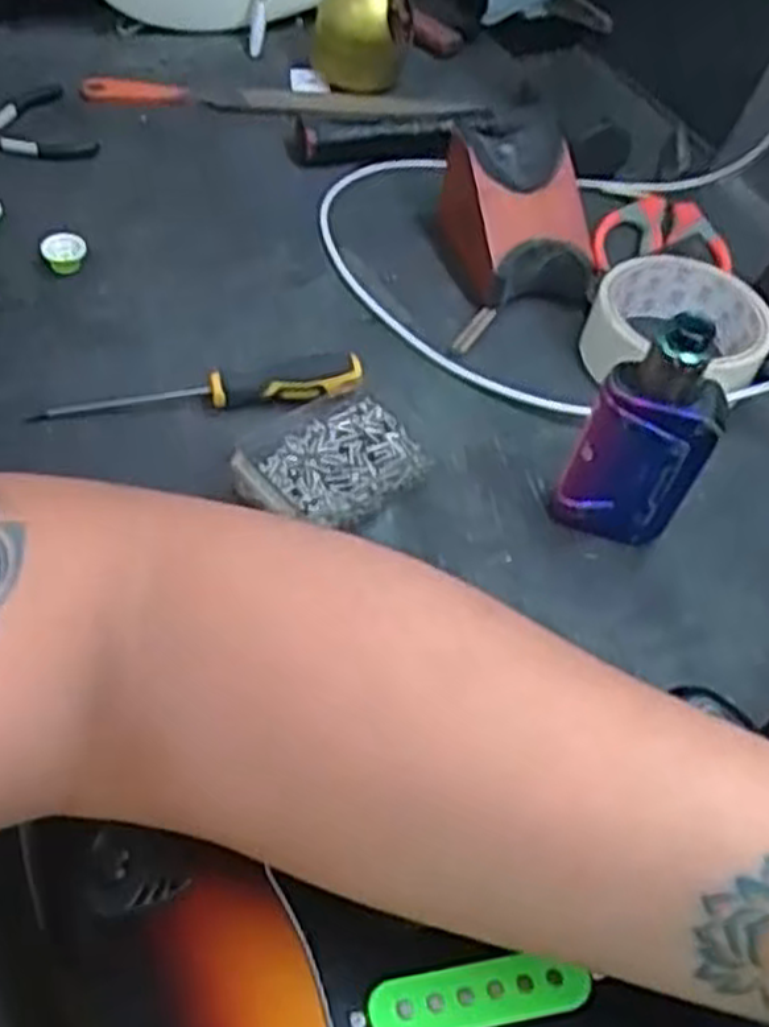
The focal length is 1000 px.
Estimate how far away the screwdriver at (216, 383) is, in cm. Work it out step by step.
Edges: (29, 421), (365, 370)
Actual span parallel to the image plane ≈ 17.5 cm
Span in pixels = √((365 − 29)² + (421 − 370)²) = 340 px
Distance = focal length × actual span / span in pixels = 1000 × 17.5 / 340 = 51.5 cm
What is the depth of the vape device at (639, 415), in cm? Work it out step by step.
Edges: (702, 317), (604, 538)
Actual span parallel to the image plane ≈ 10.7 cm
Span in pixels = √((702 − 604)² + (538 − 317)²) = 242 px
Distance = focal length × actual span / span in pixels = 1000 × 10.7 / 242 = 44.2 cm
